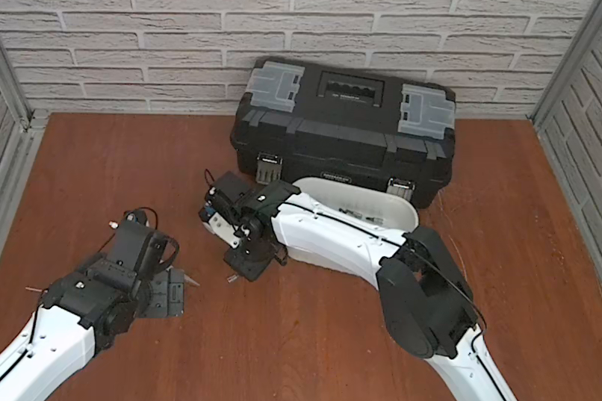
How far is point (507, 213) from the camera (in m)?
1.07
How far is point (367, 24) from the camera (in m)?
1.08
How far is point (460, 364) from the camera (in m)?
0.61
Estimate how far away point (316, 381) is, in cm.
86.3
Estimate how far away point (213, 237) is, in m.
0.91
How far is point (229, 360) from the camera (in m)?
0.88
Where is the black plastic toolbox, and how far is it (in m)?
(295, 120), 0.978 m
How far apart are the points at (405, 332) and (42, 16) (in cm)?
89.0
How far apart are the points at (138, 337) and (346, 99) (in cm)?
56.2
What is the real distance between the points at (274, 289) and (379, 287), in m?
0.40
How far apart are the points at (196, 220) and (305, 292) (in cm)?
23.3
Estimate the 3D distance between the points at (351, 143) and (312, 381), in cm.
40.7
